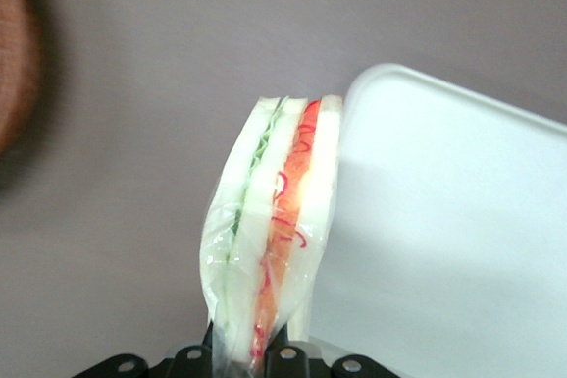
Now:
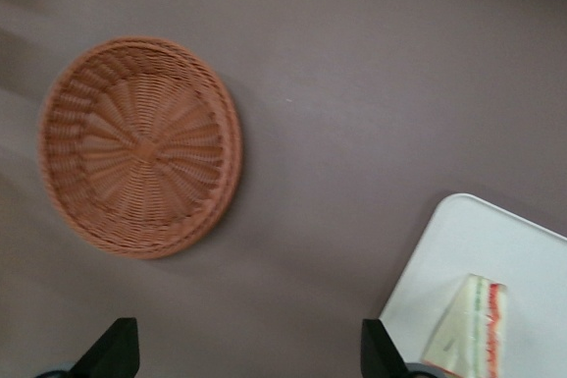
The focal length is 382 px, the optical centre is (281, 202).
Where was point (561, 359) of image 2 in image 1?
[555, 320]
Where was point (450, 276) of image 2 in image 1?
[383, 206]
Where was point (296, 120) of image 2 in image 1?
out of view
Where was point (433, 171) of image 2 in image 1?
[344, 42]
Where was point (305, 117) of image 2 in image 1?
out of view
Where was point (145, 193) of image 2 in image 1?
out of view
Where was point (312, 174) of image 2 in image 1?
[165, 65]
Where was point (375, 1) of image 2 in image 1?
out of view
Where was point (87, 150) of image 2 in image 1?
out of view
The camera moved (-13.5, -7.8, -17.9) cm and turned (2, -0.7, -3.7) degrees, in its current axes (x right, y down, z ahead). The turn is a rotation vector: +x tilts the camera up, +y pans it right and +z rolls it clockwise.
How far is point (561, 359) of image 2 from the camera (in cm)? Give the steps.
Same point in image 1: (555, 320)
Lens distortion: small
Without the rotation = (555, 320) rotated by (-2, 0.7, 3.7) degrees = (557, 354)
Shift in y = 354 - 359 = -5 px, too small to triangulate
Depth by eye ≈ 49.4 cm
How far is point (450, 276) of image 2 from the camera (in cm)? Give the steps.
Same point in image 1: (383, 206)
Lens distortion: small
Without the rotation = (383, 206) rotated by (-2, 0.7, 3.7) degrees = (387, 226)
Shift in x = 387 - 450 = -63 px
Pixels from centre = 387 - 281 = 106 px
Depth = (focal length · move right - pixels from centre · move ahead) / shift = (382 · (-13.5) - 106 · (-17.9)) / (-63) = (-5157 - (-1897.4)) / (-63) = -3259.6 / (-63) = 51.7 cm
